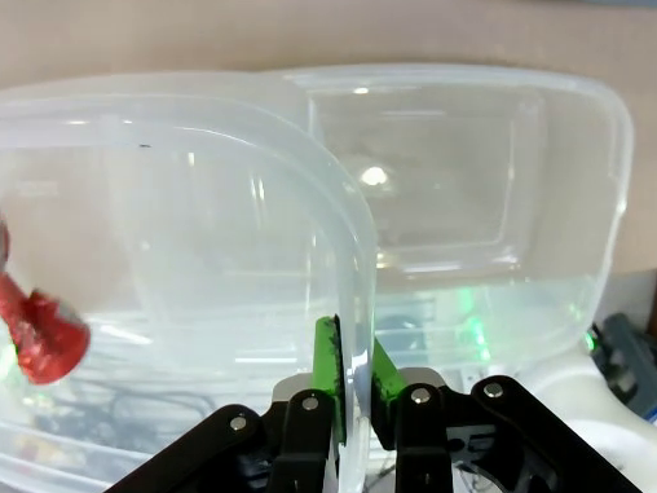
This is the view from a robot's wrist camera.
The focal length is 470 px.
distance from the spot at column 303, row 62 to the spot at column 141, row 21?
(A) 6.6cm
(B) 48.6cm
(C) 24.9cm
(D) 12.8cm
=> D
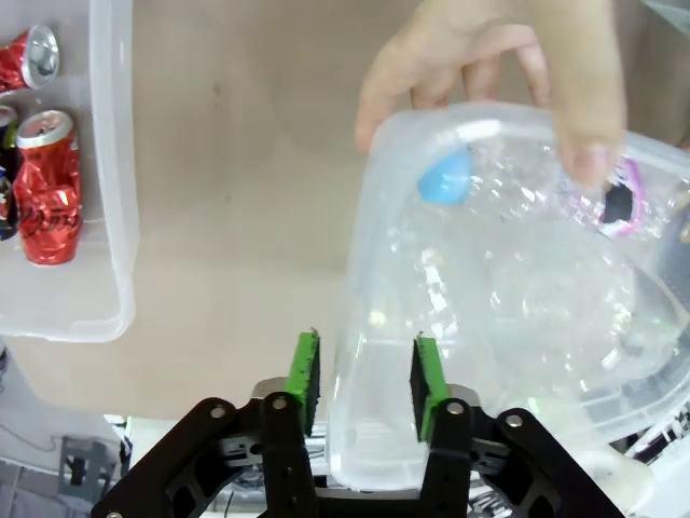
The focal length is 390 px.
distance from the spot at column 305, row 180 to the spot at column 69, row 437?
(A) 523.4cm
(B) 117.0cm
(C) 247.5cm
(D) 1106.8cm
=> C
